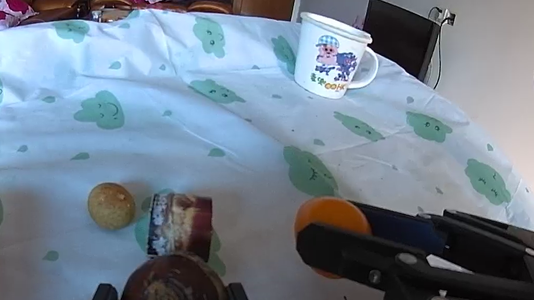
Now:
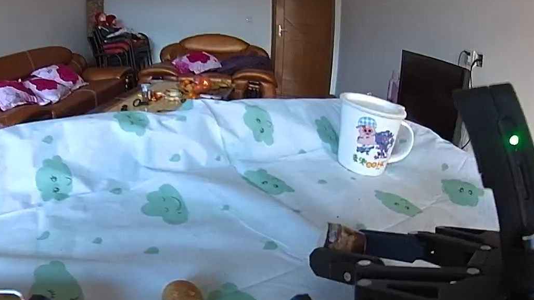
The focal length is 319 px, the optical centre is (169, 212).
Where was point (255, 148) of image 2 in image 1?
[204, 59]
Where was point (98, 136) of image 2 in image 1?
[33, 45]
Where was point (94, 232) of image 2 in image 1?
[20, 140]
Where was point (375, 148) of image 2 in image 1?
[336, 69]
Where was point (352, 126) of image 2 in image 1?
[312, 43]
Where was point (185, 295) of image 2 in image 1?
[113, 198]
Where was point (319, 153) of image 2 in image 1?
[274, 71]
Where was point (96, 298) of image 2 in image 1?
[15, 209]
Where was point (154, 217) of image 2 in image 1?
[87, 123]
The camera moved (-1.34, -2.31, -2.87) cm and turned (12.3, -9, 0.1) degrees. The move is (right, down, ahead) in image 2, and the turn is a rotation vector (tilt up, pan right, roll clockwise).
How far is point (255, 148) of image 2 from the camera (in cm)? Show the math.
Same point in image 1: (204, 59)
Lens distortion: too large to triangulate
Estimated depth ≈ 41.4 cm
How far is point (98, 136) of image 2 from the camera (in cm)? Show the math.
Same point in image 1: (33, 45)
Lens distortion: too large to triangulate
Estimated depth ≈ 37.3 cm
